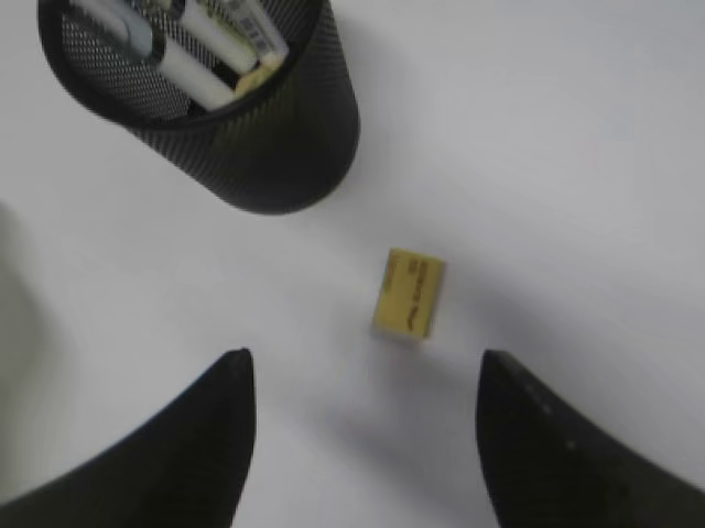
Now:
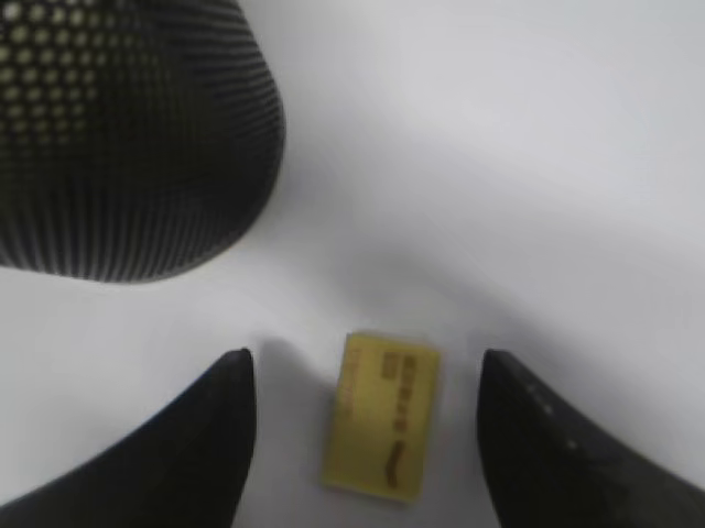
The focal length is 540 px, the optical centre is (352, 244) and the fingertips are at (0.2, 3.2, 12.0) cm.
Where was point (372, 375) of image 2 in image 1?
[403, 270]
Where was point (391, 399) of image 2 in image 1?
[412, 284]
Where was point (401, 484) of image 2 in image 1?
[415, 329]
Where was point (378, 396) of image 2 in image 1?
[405, 281]
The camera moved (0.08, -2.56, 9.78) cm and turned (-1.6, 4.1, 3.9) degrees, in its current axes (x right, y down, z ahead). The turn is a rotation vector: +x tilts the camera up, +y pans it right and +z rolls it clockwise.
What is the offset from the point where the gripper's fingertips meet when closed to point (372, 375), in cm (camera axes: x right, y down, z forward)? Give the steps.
Same point in image 1: (403, 270)
Lens distortion: small
Without the rotation = (403, 270) rotated by (1.6, -4.1, -3.9) degrees = (365, 253)
Parallax in y = 253 - 375 = -122 px
Pixels from centre = 253 - 244 = 9 px
Depth = (focal length * move down - pixels from centre * move ahead) / parallax = (540 * (-2.56) - 9 * 9.78) / (-122) = (-1382.4 - 88.02) / (-122) = -1470.42 / (-122) = 12.1 cm
Right of the camera = (x - centre x) * depth / focal length = (372 - 352) * 12.1 / 540 = 0.4 cm
Down from the camera = (y - centre y) * depth / focal length = (375 - 244) * 12.1 / 540 = 2.9 cm
From the fingertips = (right, down, depth) - fingertips = (0.4, 2.9, 12.1) - (0.2, 3.2, 12.0) = (0.2, -0.3, 0.1) cm
Between the fingers? yes
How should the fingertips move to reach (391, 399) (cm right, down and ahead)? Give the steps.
Same point in image 1: (412, 284)
Lens distortion: small
Without the rotation = (412, 284) rotated by (1.6, -4.1, -3.9) degrees = (375, 266)
Parallax in y = 266 - 399 = -133 px
Pixels from centre = 266 - 244 = 22 px
Depth = (focal length * move down - pixels from centre * move ahead) / parallax = (540 * (-2.56) - 22 * 9.78) / (-133) = (-1382.4 - 215.16) / (-133) = -1597.56 / (-133) = 12.0 cm
Right of the camera = (x - centre x) * depth / focal length = (391 - 352) * 12.0 / 540 = 0.9 cm
Down from the camera = (y - centre y) * depth / focal length = (399 - 244) * 12.0 / 540 = 3.4 cm
From the fingertips = (right, down, depth) - fingertips = (0.9, 3.4, 12.0) - (0.2, 3.2, 12.0) = (0.7, 0.2, 0.0) cm
Between the fingers? yes
